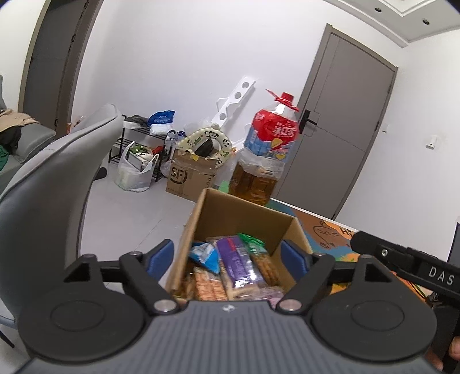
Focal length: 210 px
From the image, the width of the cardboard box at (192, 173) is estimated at 38 cm.
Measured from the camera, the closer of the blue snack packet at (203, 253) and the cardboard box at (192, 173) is the blue snack packet.
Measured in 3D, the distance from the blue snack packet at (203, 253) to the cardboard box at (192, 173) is 153 cm.
